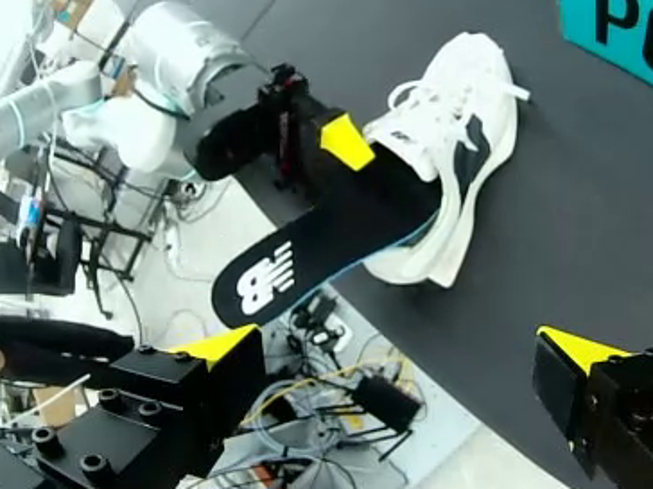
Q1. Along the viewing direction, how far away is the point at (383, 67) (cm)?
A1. Depth: 47.5cm.

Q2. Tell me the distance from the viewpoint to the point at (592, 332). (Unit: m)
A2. Maybe 0.286m.

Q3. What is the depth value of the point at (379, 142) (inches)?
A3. Depth: 12.9in.

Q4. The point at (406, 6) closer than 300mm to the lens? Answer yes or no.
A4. No

